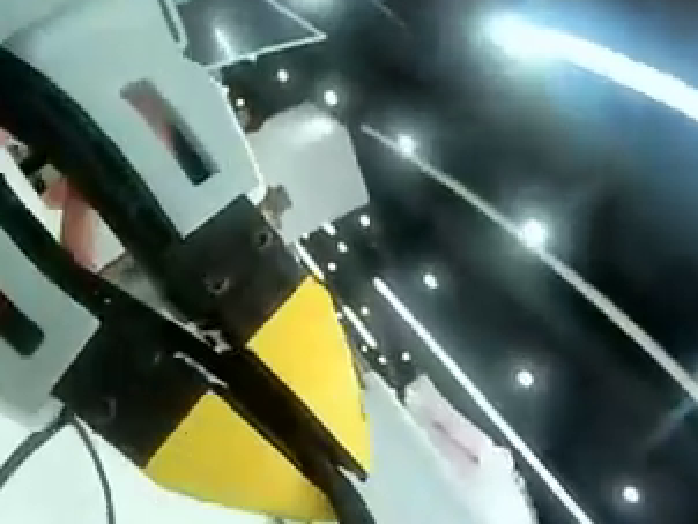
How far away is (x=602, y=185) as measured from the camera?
272.0 centimetres

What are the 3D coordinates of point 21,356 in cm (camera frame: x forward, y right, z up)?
(7.1, -5.8, -1.3)

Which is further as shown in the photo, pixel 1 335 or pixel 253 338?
pixel 253 338

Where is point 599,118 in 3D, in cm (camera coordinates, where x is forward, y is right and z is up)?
(252.1, 142.3, 90.6)

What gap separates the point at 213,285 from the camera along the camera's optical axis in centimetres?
9.3

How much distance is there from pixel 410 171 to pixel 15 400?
4949 millimetres

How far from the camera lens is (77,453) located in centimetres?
28.7

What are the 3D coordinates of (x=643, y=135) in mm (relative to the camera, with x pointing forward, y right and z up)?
(2273, 1566, 775)

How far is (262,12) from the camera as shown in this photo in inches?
30.38

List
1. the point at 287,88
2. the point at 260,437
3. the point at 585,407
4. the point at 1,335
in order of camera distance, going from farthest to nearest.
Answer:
the point at 287,88, the point at 585,407, the point at 260,437, the point at 1,335

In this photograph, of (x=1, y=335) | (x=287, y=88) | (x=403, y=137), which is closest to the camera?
(x=1, y=335)

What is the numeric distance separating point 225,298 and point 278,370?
18 millimetres

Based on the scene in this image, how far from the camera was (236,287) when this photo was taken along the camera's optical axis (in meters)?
0.095

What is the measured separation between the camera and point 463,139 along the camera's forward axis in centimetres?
387.9

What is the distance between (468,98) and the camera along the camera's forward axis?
3.586 meters

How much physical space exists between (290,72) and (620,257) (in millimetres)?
3975

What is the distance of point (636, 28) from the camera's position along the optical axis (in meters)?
1.875

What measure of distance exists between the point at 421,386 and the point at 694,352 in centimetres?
246.3

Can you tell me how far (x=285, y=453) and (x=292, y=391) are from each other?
1.3 centimetres

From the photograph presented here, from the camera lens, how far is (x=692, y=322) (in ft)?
7.774

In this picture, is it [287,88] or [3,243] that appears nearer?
[3,243]

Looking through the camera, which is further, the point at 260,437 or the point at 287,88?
the point at 287,88

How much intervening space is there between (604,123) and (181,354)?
2962 mm
